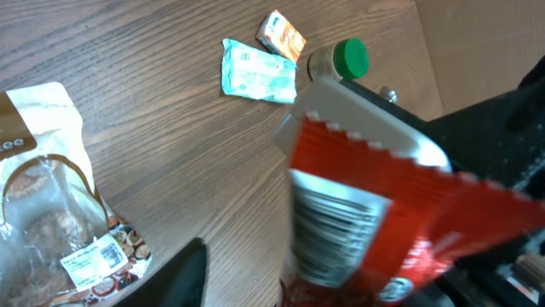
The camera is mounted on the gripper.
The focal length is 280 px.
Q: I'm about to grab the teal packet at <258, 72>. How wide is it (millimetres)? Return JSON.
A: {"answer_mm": 72}
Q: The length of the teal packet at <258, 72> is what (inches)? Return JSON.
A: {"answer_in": 4.5}
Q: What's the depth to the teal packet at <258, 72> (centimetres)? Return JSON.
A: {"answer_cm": 41.0}
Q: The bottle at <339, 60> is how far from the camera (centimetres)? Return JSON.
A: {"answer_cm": 44.8}
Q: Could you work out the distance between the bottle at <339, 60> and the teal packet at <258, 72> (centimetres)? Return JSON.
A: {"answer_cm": 13.8}
